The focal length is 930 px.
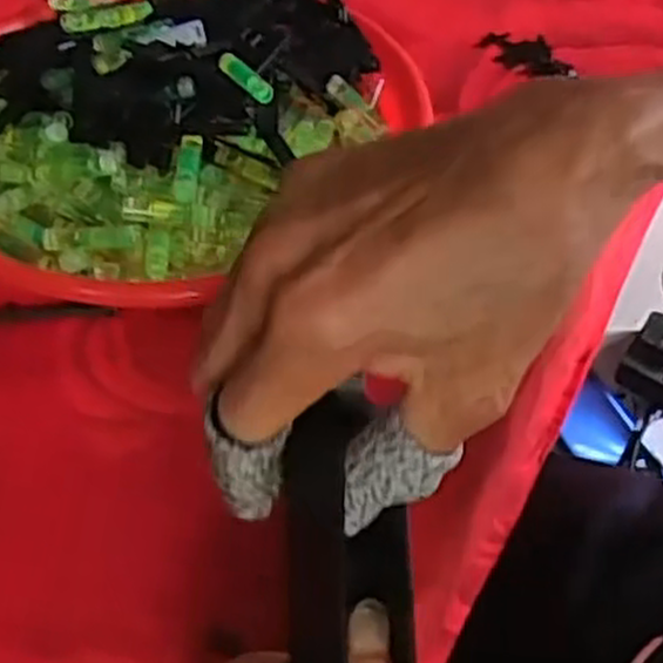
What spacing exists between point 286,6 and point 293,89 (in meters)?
0.07

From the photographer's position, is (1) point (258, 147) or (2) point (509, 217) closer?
(2) point (509, 217)

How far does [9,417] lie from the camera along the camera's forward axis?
399 millimetres

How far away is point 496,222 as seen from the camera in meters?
0.22

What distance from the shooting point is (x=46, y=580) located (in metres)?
0.36

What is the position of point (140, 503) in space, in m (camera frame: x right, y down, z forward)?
(-0.073, 0.066, 0.375)

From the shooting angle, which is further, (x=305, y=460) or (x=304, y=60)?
(x=304, y=60)

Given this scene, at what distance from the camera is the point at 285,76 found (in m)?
0.48

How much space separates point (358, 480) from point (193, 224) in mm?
201

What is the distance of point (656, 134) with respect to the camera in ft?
0.76

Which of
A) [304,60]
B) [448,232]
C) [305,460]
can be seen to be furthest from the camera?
[304,60]

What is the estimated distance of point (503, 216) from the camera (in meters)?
0.22

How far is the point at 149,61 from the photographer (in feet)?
1.41

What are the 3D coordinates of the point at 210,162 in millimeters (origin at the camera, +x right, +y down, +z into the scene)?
(-56, -79, 434)

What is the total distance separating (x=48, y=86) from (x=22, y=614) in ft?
0.76

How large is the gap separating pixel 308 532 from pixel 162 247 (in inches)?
7.02

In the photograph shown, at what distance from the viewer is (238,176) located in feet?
1.44

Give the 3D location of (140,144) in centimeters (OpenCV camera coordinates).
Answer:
(-8.6, -8.5, 42.5)

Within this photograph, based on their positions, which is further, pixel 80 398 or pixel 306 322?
pixel 80 398

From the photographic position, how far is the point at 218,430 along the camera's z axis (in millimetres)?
245

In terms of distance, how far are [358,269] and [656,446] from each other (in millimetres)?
677

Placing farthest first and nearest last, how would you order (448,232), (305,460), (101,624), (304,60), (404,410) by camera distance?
1. (304,60)
2. (101,624)
3. (305,460)
4. (404,410)
5. (448,232)

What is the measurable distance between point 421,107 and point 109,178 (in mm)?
178
